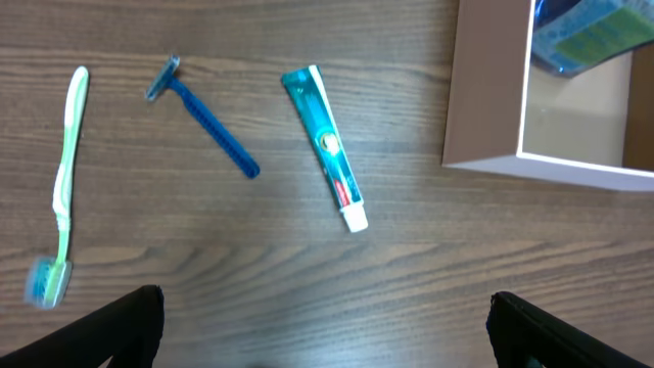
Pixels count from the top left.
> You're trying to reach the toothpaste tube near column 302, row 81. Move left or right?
left
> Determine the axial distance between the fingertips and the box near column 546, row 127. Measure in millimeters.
234
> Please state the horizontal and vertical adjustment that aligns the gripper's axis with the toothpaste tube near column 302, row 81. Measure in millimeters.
left by 21, up by 27
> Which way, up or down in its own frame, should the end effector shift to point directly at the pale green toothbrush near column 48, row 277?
down
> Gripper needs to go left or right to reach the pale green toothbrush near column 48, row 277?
left
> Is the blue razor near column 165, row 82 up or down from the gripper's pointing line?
up
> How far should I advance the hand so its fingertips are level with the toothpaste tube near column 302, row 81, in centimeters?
22.0
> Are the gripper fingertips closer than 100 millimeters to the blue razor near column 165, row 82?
No
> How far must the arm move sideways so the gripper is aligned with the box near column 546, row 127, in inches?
right by 8.1
